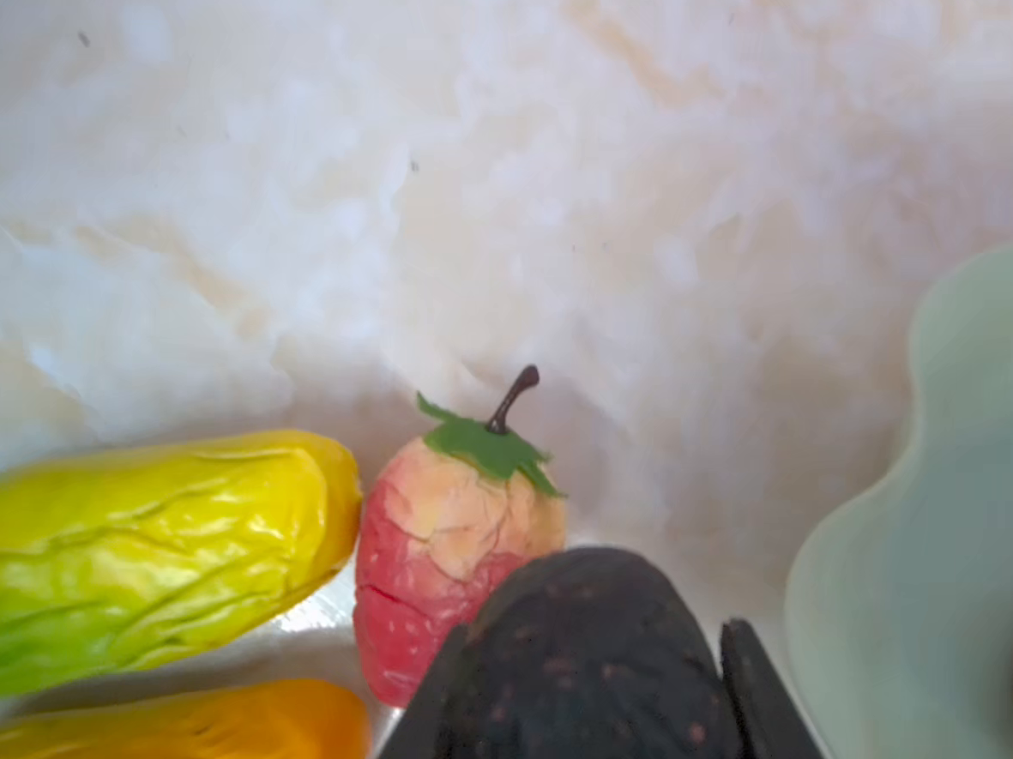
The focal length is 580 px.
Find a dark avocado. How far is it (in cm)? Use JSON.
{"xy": [595, 737], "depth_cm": 6.1}
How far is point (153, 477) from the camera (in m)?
0.13
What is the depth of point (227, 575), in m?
0.13
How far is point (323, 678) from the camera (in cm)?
16.9
